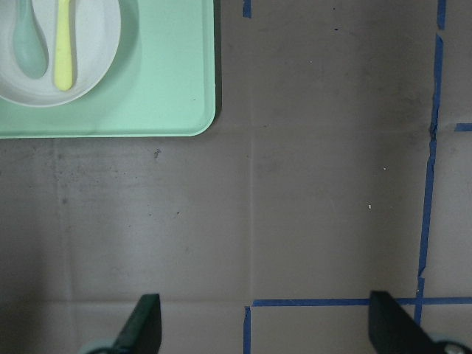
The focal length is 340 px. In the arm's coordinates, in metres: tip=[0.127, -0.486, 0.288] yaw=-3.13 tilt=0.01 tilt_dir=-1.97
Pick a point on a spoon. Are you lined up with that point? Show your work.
Spoon: pixel (30, 49)
Spot straight below the gripper: (247, 202)
Offset right in the image ≈ -0.258 m
Offset up in the image ≈ 0.194 m
Image right, in the arm's axes = (cos(yaw), sin(yaw)) = (cos(-3.13), sin(-3.13)) = (-1.000, -0.012)
Image up, in the arm's axes = (-sin(yaw), cos(yaw)) = (0.012, -1.000)
Move = offset right · image right + offset up · image up = -0.258 · (-1.000, -0.012) + 0.194 · (0.012, -1.000) = (0.260, -0.191) m
Goal = tip + move = (0.127, -0.486) + (0.260, -0.191) = (0.387, -0.677) m
Length of the move = √(0.260² + (-0.191)²) = 0.323 m
Lined up (within 0.02 m)? 0.323 ≥ 0.02, so no
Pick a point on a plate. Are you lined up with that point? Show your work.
Plate: pixel (96, 25)
Spot straight below the gripper: (247, 202)
Offset right in the image ≈ -0.177 m
Offset up in the image ≈ 0.220 m
Image right, in the arm's axes = (cos(yaw), sin(yaw)) = (cos(-3.13), sin(-3.13)) = (-1.000, -0.012)
Image up, in the arm's axes = (-sin(yaw), cos(yaw)) = (0.012, -1.000)
Move = offset right · image right + offset up · image up = -0.177 · (-1.000, -0.012) + 0.220 · (0.012, -1.000) = (0.180, -0.218) m
Goal = tip + move = (0.127, -0.486) + (0.180, -0.218) = (0.307, -0.704) m
Length of the move = √(0.180² + (-0.218)²) = 0.283 m
Lined up (within 0.02 m)? 0.283 ≥ 0.02, so no
